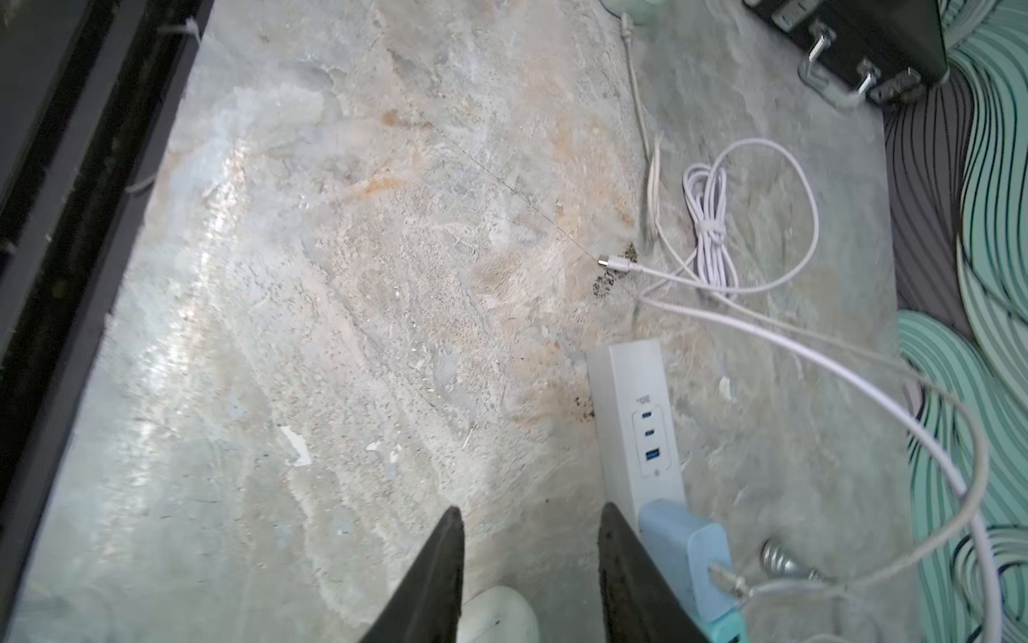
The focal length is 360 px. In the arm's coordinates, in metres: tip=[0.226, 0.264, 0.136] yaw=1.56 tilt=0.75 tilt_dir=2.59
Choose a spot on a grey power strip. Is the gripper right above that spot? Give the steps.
Grey power strip: pixel (626, 367)
Going straight down, the gripper lands at: (428, 444)
Offset right in the image ≈ 0.118 m
Offset up in the image ≈ 0.044 m
Image right, in the arm's axes = (cos(yaw), sin(yaw)) = (cos(1.56), sin(1.56)) = (0.011, 1.000)
Image up, in the arm's axes = (-sin(yaw), cos(yaw)) = (-1.000, 0.011)
Move = offset right × image right + offset up × image up = 0.118 × (0.011, 1.000) + 0.044 × (-1.000, 0.011) = (-0.043, 0.118) m
New position = tip + move = (0.226, 0.264) + (-0.043, 0.118) = (0.183, 0.382) m
Length of the move = √((-0.043)² + 0.118²) = 0.126 m
Lined up (within 0.02 m)? 0.126 ≥ 0.02, so no
